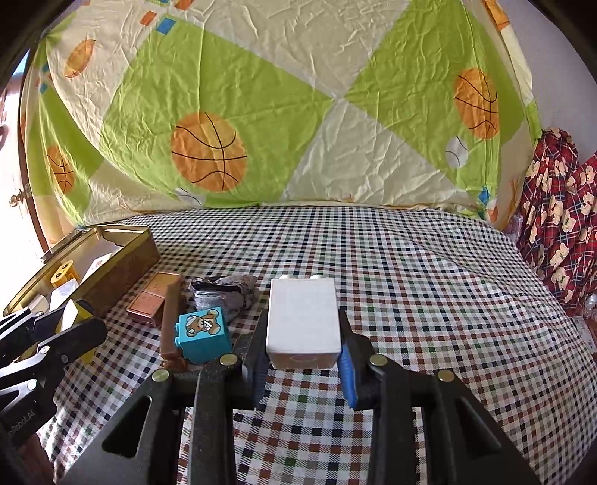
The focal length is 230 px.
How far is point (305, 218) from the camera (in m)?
0.401
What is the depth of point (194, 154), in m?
0.364
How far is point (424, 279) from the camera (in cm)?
24.9
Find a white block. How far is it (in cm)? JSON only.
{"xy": [304, 321], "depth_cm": 9.6}
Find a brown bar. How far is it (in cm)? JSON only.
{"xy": [170, 321], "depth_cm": 17.2}
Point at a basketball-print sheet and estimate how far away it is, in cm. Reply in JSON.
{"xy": [260, 112], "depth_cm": 33.0}
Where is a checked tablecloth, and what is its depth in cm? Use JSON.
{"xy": [410, 279], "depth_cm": 25.2}
